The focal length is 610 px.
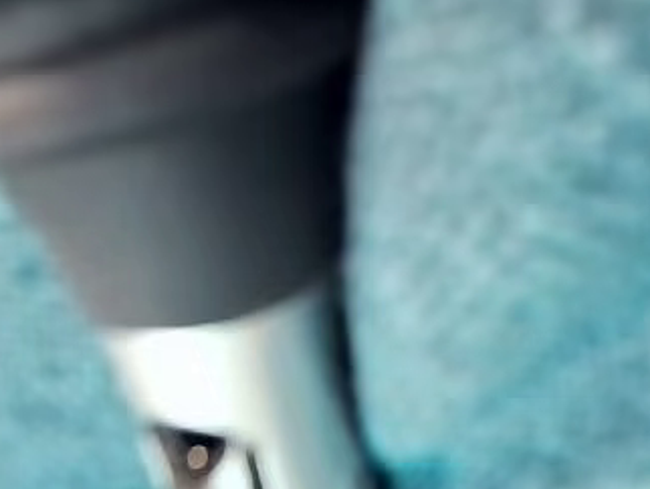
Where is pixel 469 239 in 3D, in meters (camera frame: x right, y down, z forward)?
(0.013, 0.000, 0.054)

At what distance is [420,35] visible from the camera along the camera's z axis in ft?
0.167

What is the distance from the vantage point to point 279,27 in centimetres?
5.3

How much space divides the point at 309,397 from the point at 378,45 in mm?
39

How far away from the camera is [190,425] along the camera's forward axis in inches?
2.70

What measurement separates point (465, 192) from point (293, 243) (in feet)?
0.062

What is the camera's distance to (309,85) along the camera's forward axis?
5.6 centimetres

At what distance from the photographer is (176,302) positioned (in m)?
0.062

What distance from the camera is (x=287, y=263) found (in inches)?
2.47

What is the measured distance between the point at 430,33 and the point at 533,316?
0.090 ft

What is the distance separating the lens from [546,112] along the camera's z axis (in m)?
0.047

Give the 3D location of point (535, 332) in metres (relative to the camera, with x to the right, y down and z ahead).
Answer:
(0.020, 0.008, 0.057)

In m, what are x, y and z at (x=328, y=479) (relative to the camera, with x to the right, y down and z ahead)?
(0.001, 0.027, 0.074)

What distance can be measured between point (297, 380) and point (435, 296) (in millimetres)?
20

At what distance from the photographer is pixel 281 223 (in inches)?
2.40

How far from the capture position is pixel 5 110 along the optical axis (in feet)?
0.172
